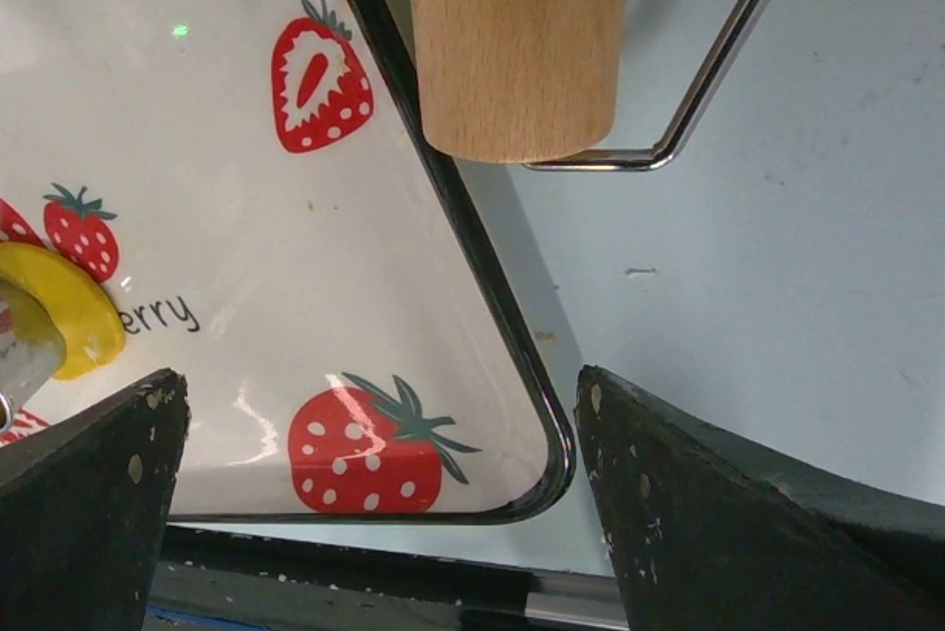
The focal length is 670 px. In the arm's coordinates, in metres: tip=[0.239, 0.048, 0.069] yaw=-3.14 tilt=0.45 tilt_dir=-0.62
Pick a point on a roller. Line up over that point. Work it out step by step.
Roller: pixel (516, 36)
Spot straight below the gripper: (448, 260)
Offset right in the image ≈ 0.019 m
Offset up in the image ≈ 0.071 m
Image right, in the arm's axes = (cos(yaw), sin(yaw)) = (cos(-3.14), sin(-3.14)) = (-1.000, -0.002)
Image up, in the arm's axes = (-sin(yaw), cos(yaw)) = (0.002, -1.000)
Move = offset right × image right + offset up × image up = 0.019 × (-1.000, -0.002) + 0.071 × (0.002, -1.000) = (-0.019, -0.071) m
Goal = tip + move = (0.239, 0.048) + (-0.019, -0.071) = (0.220, -0.023) m
Length of the move = √((-0.019)² + (-0.071)²) = 0.073 m
Lined up already (within 0.02 m)? 0.073 ≥ 0.02, so no
